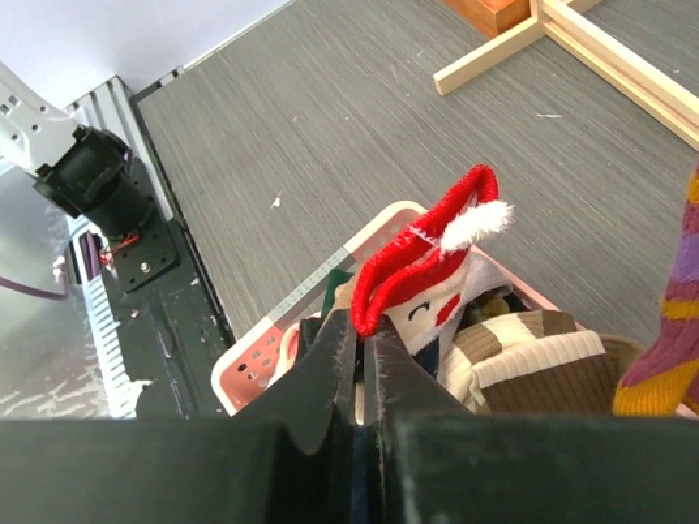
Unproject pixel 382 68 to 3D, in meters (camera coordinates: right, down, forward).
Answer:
(0.040, -0.230, 0.665)

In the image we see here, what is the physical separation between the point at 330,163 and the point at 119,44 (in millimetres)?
435

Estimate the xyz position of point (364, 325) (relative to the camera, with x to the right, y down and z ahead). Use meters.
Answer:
(0.004, 0.014, 0.130)

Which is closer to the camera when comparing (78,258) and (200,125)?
(78,258)

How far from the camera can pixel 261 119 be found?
2.280ft

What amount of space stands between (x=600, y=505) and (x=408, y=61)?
2.209ft

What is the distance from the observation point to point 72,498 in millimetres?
32

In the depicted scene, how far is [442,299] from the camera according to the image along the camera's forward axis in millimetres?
158

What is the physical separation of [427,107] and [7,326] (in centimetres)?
53.7

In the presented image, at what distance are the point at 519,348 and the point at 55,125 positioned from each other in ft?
1.490

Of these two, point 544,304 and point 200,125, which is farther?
point 200,125

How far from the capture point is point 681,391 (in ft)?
0.690

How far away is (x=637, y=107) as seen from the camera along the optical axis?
51.4 cm

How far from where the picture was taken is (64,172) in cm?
54.5

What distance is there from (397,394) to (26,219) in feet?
2.599

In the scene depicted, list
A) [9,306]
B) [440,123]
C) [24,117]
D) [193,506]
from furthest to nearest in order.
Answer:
[9,306] > [440,123] > [24,117] > [193,506]

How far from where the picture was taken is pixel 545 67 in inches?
22.74

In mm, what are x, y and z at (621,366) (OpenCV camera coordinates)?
(151, 58, 306)

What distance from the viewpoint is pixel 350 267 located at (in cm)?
44.3

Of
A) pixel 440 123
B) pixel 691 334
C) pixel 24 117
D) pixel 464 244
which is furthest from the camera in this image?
pixel 440 123

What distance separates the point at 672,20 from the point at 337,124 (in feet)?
1.193

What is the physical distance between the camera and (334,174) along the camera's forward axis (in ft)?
1.984
